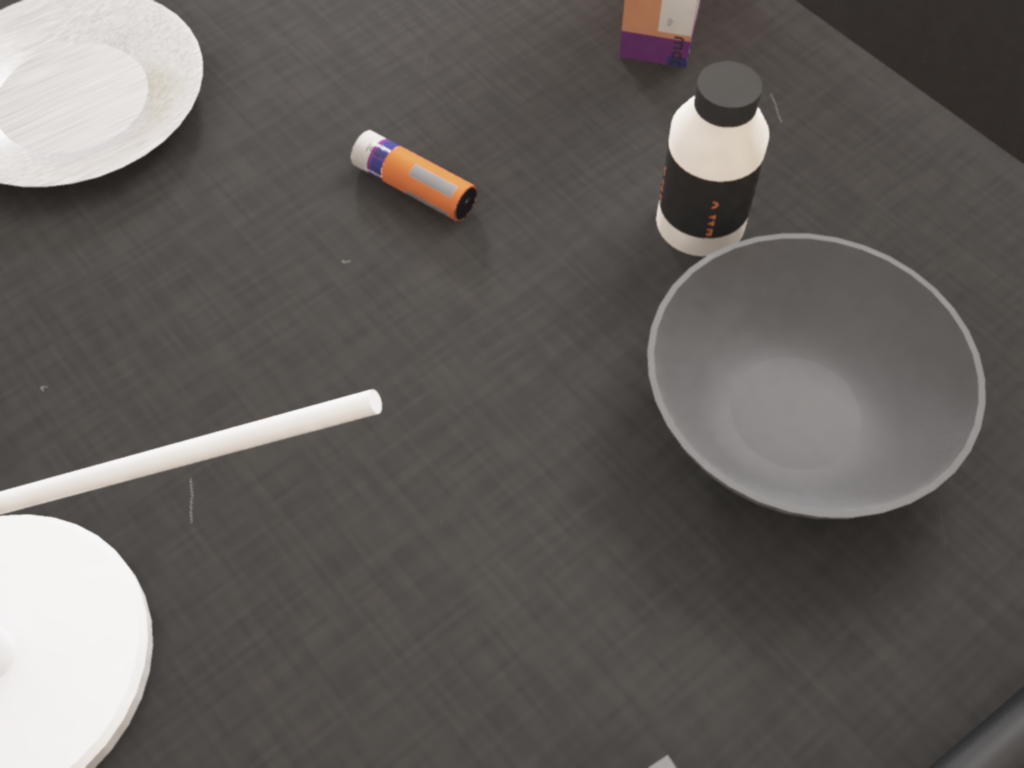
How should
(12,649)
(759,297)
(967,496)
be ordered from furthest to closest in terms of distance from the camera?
(759,297) → (967,496) → (12,649)

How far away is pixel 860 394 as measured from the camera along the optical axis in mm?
564

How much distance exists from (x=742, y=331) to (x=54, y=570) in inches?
13.34

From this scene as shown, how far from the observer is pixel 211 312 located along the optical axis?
0.596m

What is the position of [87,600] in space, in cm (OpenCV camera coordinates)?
(-18.3, 9.3, 50.1)

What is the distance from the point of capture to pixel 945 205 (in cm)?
63.1

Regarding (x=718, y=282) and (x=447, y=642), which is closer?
(x=447, y=642)

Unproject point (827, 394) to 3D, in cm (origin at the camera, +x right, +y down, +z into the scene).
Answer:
(15.3, 0.5, 56.4)

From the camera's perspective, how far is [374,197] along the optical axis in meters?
0.635

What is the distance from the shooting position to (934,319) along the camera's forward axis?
1.791ft

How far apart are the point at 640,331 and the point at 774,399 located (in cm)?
7.5

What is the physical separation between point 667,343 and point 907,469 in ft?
0.400

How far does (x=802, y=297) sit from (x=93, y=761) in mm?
384

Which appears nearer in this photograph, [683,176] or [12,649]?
[12,649]

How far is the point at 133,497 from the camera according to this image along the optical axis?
0.542 m

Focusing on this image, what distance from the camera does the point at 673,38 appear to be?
2.191 feet

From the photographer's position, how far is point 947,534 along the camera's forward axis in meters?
0.530
